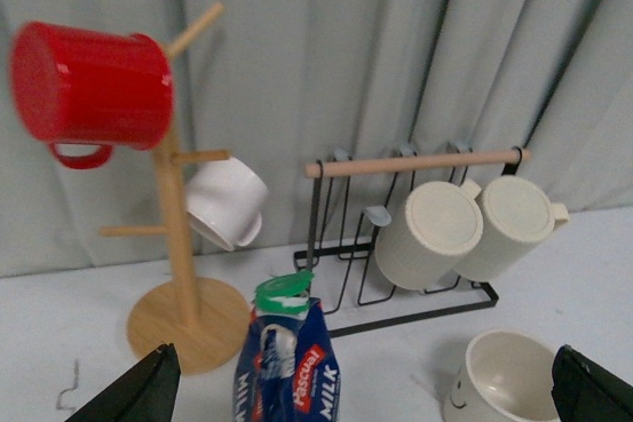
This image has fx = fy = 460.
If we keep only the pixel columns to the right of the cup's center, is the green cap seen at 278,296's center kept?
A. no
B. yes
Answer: A.
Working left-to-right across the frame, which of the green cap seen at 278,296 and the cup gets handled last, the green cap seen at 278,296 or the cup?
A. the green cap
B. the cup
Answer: B.
